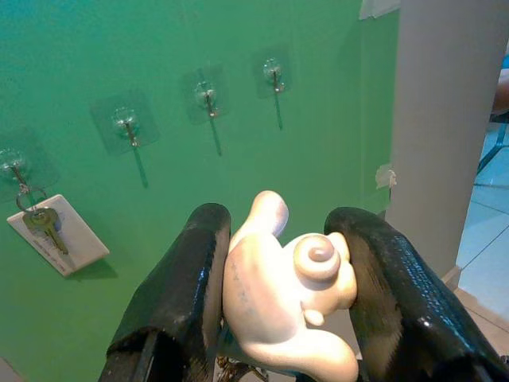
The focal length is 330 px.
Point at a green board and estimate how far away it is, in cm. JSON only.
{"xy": [71, 55], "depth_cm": 26.8}
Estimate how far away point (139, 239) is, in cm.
35.3
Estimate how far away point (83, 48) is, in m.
0.272
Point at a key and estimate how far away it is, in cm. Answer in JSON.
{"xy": [41, 219], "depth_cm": 28.5}
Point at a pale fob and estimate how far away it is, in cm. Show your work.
Pixel: (280, 290)
Edge pixels: (223, 288), (355, 285)
Apparent span = √((355 - 223)² + (288 - 285)²) = 132 px
Real span ≈ 3.2 cm
Depth = focal length × real span / apparent span = 330 × 3.2 / 132 = 8.0 cm
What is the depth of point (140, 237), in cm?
35.3
